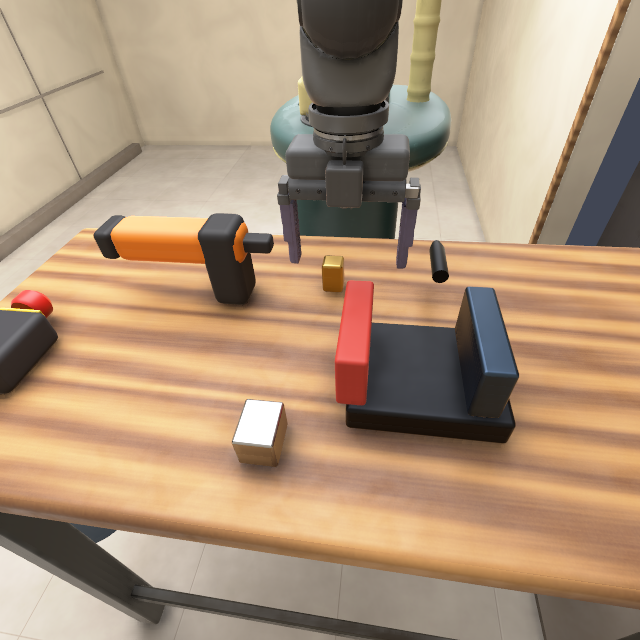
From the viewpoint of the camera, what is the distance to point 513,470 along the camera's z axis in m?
0.36

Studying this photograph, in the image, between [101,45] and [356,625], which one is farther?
[101,45]

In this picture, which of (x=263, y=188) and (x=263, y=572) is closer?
(x=263, y=572)

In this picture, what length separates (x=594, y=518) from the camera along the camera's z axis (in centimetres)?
32.8

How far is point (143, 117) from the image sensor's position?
3546 mm

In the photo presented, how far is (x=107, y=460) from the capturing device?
15.25 inches

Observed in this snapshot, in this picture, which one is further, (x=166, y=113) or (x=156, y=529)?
(x=166, y=113)

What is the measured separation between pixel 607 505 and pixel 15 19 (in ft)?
11.67

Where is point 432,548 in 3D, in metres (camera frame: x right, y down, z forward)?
(0.092, 0.187, 0.317)

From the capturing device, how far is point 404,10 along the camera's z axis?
2.76 meters

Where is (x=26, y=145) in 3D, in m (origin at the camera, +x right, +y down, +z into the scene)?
(-1.898, -1.129, 2.498)

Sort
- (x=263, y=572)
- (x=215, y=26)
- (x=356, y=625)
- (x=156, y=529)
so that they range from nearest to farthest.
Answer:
1. (x=156, y=529)
2. (x=356, y=625)
3. (x=263, y=572)
4. (x=215, y=26)

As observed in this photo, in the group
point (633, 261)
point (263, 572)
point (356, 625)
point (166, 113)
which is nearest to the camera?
point (633, 261)

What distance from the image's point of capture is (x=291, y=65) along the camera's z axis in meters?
3.10

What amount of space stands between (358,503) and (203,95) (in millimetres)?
3810

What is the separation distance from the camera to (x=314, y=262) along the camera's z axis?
0.62 metres

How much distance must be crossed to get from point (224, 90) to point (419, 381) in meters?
3.65

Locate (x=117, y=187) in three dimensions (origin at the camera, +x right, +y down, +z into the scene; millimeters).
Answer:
(-1583, -1036, 3020)

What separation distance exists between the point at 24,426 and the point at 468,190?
2.85 m

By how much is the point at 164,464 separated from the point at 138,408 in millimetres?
83

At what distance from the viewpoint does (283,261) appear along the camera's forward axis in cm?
63.1

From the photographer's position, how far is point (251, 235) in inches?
19.72

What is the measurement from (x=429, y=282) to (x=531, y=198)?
131.0 cm
